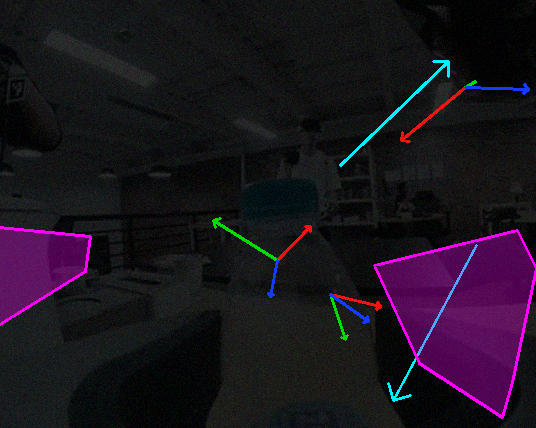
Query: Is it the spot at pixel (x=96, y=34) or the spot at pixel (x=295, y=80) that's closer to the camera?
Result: the spot at pixel (x=96, y=34)
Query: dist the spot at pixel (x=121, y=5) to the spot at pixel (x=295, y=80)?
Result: approx. 261 cm
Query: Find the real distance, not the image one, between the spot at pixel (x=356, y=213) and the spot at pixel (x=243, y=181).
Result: approx. 241 cm
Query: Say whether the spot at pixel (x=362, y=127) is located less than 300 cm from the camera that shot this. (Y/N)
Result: N
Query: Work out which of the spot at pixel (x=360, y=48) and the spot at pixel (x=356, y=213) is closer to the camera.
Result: the spot at pixel (x=360, y=48)
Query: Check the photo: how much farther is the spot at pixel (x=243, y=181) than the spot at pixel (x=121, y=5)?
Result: approx. 353 cm
